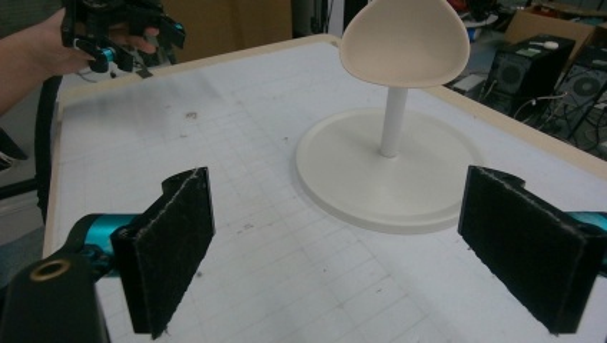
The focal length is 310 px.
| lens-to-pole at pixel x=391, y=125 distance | 32.0 centimeters |
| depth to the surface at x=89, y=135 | 42.6 centimeters |
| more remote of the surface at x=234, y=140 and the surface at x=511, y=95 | the surface at x=511, y=95 |
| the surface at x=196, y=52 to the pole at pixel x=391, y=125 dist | 176.7 centimeters |
